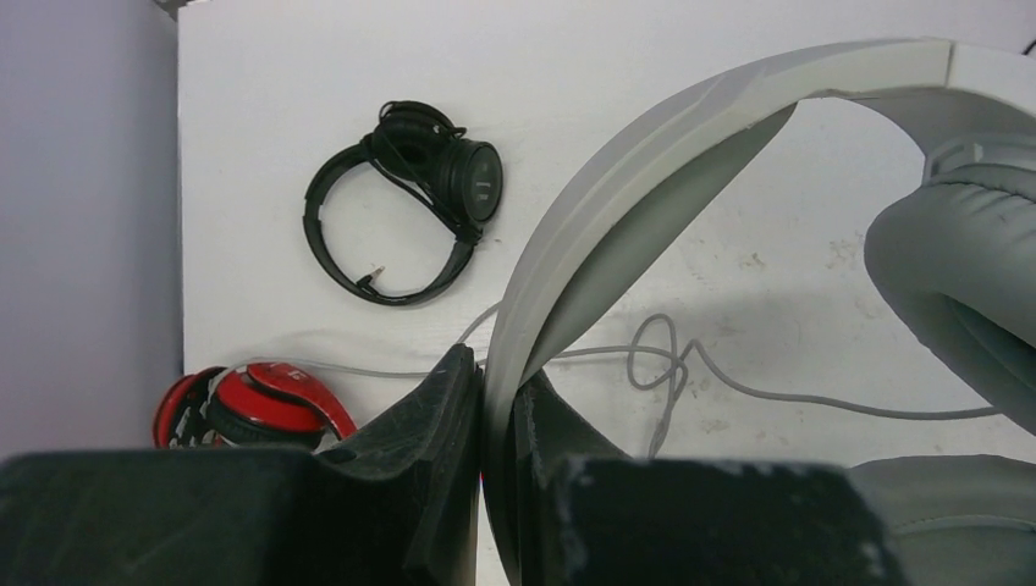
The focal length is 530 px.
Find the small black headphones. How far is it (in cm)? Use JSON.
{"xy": [415, 149], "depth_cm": 42.1}
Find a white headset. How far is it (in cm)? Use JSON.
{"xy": [951, 241], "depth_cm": 12.5}
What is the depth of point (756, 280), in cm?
42.2
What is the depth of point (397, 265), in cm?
47.1
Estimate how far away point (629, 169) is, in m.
0.10
